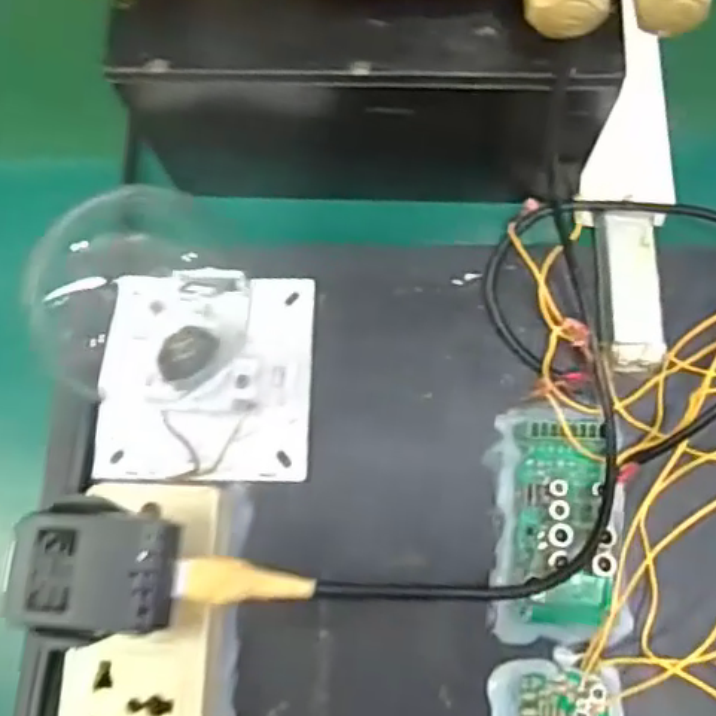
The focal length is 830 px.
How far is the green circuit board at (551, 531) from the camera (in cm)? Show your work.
Opposite edges: (553, 404), (554, 645)
True size ≈ 9.5 cm
Apparent size = √((554 - 553)² + (645 - 404)²) = 241 px
Distance = focal length · true size / apparent size = 830 · 9.5 / 241 = 32.7 cm
